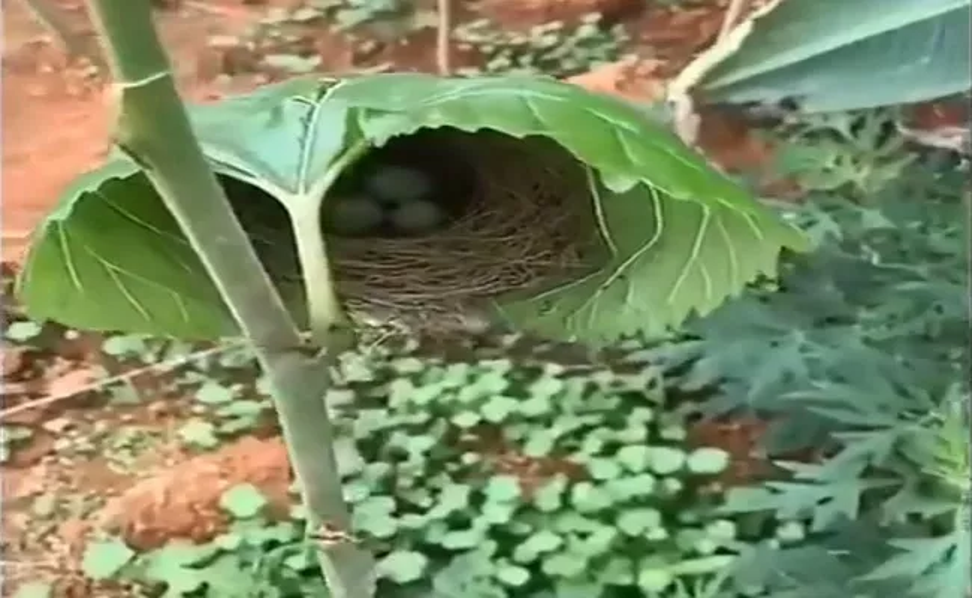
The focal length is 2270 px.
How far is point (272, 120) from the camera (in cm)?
51.9
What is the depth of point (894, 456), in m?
0.757
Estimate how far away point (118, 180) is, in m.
0.513
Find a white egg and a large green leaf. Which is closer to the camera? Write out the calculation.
White egg: pixel (398, 184), depth: about 56.3 cm
Large green leaf: pixel (320, 129), depth: about 50.7 cm
Compare the depths: 50.7 < 56.3
Answer: large green leaf
